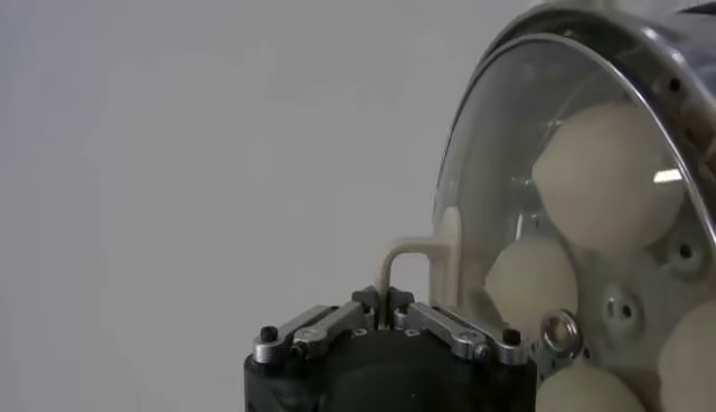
- camera range to the spot at pixel (281, 75): 55.1 cm.
- estimated depth of the spot at pixel (458, 76): 56.8 cm.
- the spot at pixel (138, 359) distance from viewpoint: 52.8 cm.
- 3D distance between the spot at pixel (319, 166) and the spot at pixel (153, 289): 30.0 cm.
- the spot at pixel (269, 275) camera distance: 54.0 cm.
- the spot at pixel (397, 72) z-depth: 56.2 cm.
- estimated depth of the spot at pixel (153, 289): 53.1 cm.
- distance from camera to the spot at pixel (319, 166): 54.9 cm.
